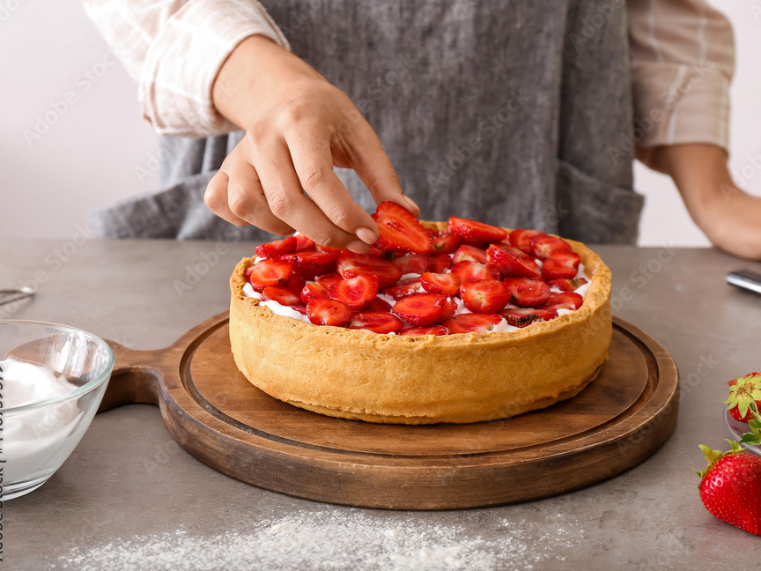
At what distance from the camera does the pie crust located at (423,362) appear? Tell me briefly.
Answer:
Around 0.710 meters.
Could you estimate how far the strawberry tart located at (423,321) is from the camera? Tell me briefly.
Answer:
Maybe 0.737 meters.
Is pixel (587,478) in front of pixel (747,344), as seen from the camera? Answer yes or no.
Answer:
Yes.
